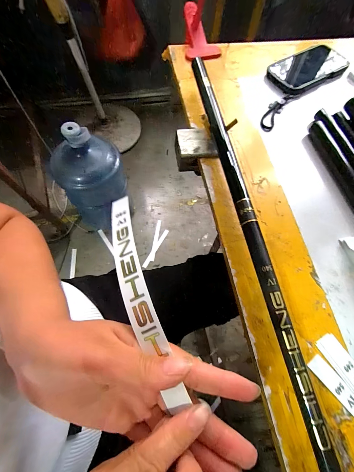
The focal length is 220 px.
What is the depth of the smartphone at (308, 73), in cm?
41.8
